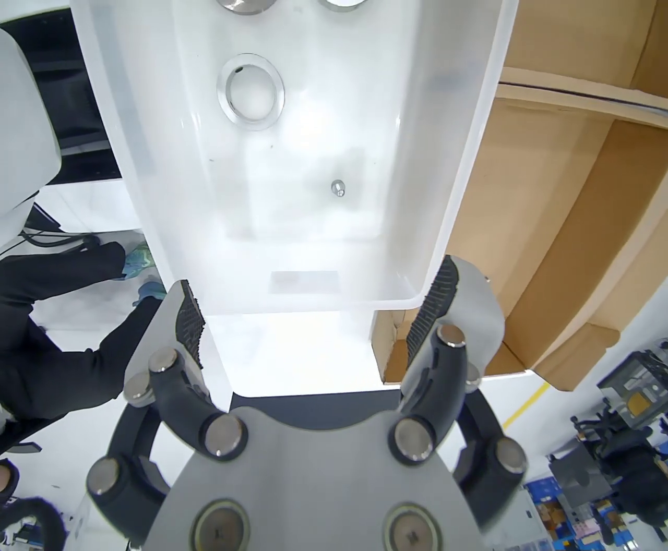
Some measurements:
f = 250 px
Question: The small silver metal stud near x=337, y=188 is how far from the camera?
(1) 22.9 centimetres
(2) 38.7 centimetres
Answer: 1

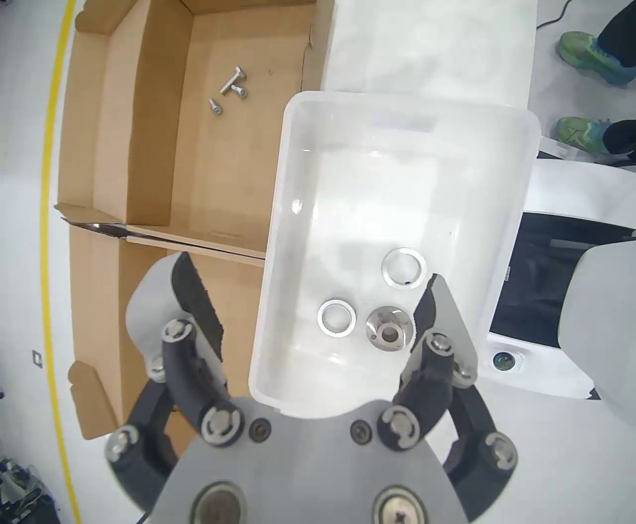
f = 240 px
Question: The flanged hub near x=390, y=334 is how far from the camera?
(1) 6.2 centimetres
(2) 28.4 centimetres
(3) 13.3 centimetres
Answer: 2

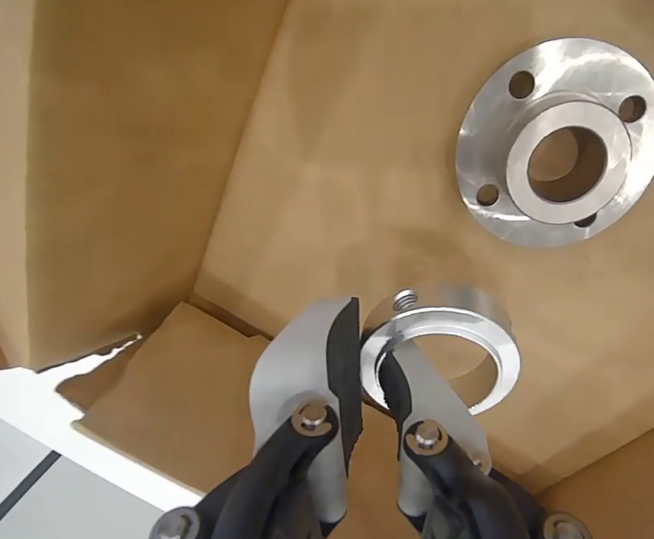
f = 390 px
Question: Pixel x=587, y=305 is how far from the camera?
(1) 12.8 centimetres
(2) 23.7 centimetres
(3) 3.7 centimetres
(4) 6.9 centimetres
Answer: 1

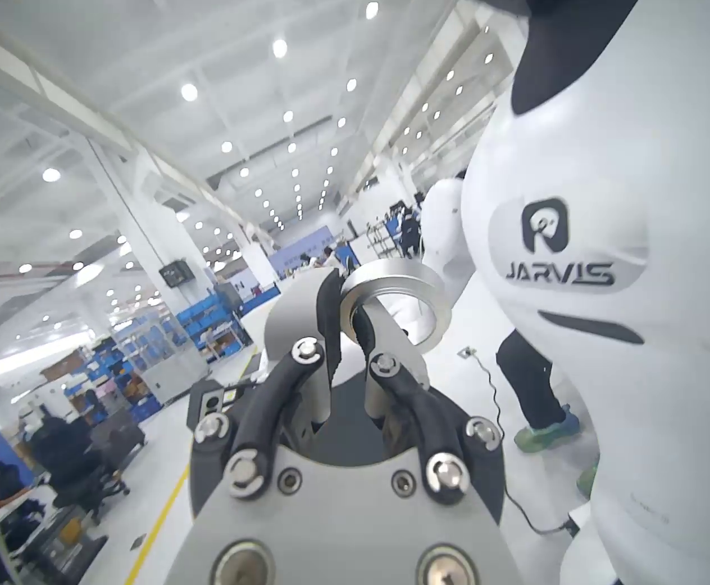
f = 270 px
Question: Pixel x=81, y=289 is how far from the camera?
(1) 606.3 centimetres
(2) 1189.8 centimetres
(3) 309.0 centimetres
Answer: 1

